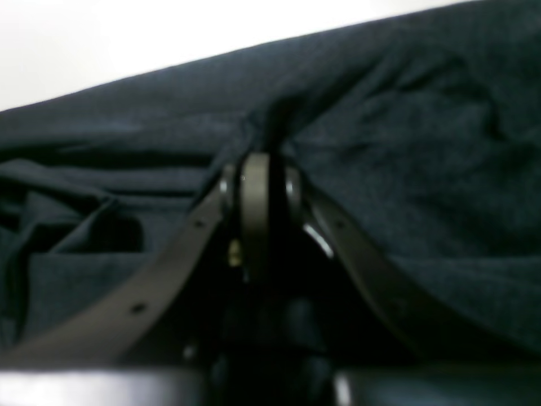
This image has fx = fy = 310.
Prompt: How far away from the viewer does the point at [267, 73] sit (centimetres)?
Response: The point at [267, 73] lies at roughly 14.8 cm from the camera.

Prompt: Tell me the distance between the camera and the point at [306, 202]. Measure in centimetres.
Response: The camera is separated from the point at [306, 202] by 9.3 cm.

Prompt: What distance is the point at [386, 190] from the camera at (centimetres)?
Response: The depth of the point at [386, 190] is 12.2 cm.

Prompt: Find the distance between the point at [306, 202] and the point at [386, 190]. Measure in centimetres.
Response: The estimated distance from the point at [386, 190] to the point at [306, 202] is 4.6 cm.

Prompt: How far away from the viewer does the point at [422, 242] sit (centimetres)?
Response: Relative to the camera, the point at [422, 242] sits at a depth of 11.5 cm.

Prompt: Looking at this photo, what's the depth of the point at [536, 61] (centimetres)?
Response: Relative to the camera, the point at [536, 61] sits at a depth of 11.6 cm.

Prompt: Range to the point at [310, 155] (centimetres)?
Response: The scene depth at the point at [310, 155] is 13.2 cm.

